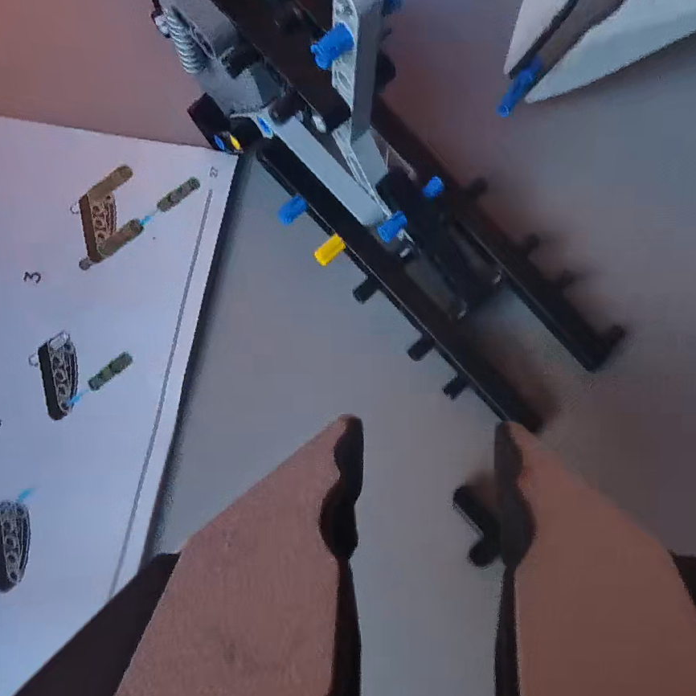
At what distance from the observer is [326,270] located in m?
0.228

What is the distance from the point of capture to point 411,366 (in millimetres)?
213

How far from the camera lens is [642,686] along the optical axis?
0.064 m

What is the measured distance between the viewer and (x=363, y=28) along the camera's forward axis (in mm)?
158

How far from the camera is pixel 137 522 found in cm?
19.9

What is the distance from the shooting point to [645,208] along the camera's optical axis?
8.91 inches

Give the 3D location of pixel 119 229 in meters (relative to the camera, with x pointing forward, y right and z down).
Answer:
(0.238, -0.072, -0.034)

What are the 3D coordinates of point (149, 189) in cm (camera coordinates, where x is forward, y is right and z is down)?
(24.2, -6.3, -4.7)

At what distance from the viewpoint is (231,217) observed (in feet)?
0.784

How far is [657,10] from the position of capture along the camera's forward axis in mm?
204

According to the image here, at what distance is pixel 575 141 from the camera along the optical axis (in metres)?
0.238
